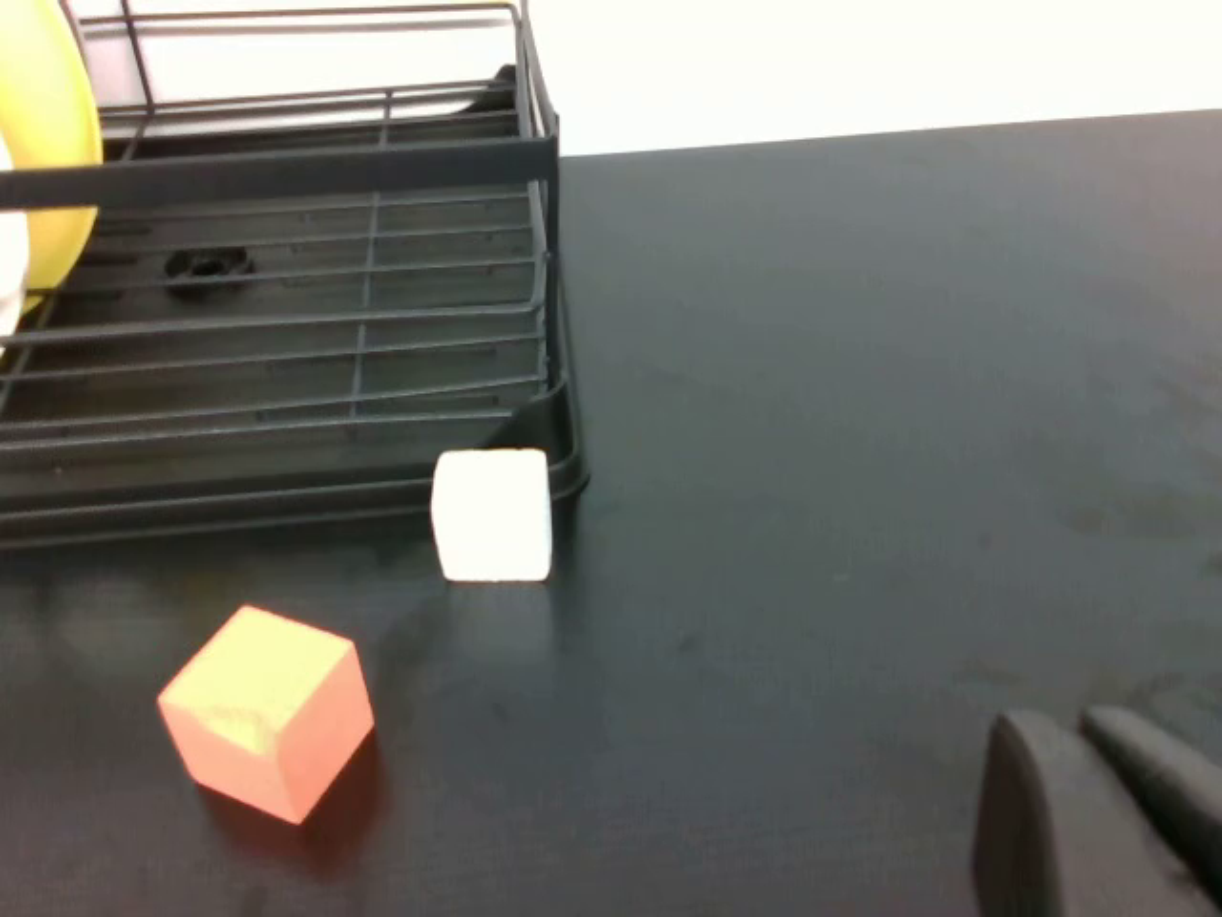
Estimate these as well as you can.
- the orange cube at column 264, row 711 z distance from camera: 26.0 centimeters.
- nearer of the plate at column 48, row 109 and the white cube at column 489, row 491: The white cube.
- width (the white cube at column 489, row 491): 3.3 centimeters.
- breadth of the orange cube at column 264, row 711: 4.4 centimeters.
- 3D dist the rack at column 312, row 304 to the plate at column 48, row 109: 10.3 centimeters.
